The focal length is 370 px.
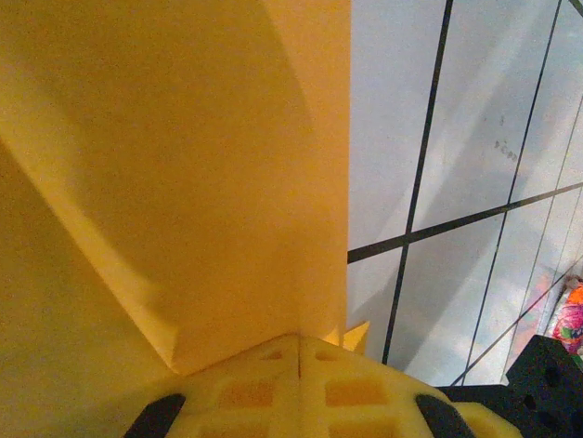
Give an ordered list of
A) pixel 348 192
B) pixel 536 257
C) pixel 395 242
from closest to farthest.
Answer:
pixel 348 192, pixel 395 242, pixel 536 257

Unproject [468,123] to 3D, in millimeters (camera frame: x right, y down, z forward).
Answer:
(63, -34, 131)

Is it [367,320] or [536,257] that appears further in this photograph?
[536,257]

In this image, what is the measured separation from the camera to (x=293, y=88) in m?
0.071

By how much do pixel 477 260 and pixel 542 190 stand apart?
9.3 cm

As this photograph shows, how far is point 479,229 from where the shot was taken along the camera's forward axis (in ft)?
0.555

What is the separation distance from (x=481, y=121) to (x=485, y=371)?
0.194 m

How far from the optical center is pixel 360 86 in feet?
0.284

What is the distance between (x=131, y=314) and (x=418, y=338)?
0.413 feet

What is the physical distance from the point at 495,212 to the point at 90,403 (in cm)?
18.0

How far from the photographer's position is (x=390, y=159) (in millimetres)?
103

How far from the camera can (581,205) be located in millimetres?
350

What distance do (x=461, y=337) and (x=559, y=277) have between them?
25.3 centimetres

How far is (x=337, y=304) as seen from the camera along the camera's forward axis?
0.101 metres

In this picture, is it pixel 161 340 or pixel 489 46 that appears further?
pixel 489 46

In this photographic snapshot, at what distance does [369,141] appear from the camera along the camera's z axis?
94 mm

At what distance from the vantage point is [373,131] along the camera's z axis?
0.095 metres

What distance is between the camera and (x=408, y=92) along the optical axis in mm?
101

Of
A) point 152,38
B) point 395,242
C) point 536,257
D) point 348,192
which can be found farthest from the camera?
point 536,257

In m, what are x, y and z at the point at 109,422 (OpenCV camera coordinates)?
(-0.032, 0.035, 0.062)

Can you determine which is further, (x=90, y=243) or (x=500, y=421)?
(x=500, y=421)

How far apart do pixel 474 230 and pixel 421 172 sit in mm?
66

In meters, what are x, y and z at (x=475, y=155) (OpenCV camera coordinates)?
(0.072, -0.025, 0.144)
